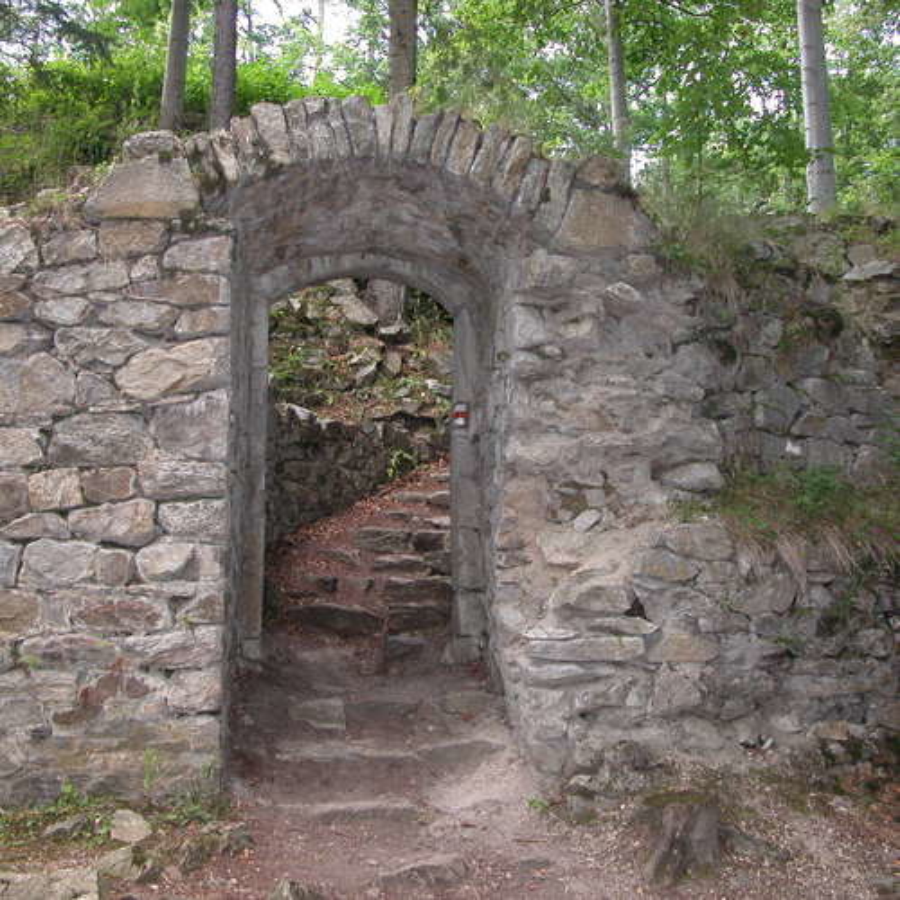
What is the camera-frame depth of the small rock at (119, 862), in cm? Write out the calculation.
Edges: (96, 866), (137, 866)
Real size across the view ≈ 14.9 cm
Apparent size = 137 - 96 = 41 px
Focal length ≈ 890 px
Depth = focal length · real size / apparent size = 890 · 14.9 / 41 = 323.4 cm
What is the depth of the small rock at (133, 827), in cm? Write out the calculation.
Edges: (109, 830), (152, 830)
Real size across the view ≈ 17.2 cm
Apparent size = 152 - 109 = 43 px
Depth = focal length · real size / apparent size = 890 · 17.2 / 43 = 356.0 cm
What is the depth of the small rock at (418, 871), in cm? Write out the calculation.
Edges: (378, 880), (468, 869)
Real size across the view ≈ 35.6 cm
Apparent size = √((468 - 378)² + (880 - 869)²) = 91 px
Depth = focal length · real size / apparent size = 890 · 35.6 / 91 = 348.2 cm
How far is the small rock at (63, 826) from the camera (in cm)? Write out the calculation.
Edges: (43, 837), (89, 819)
Real size across the view ≈ 19.6 cm
Apparent size = √((89 - 43)² + (837 - 819)²) = 49 px
Depth = focal length · real size / apparent size = 890 · 19.6 / 49 = 356.0 cm
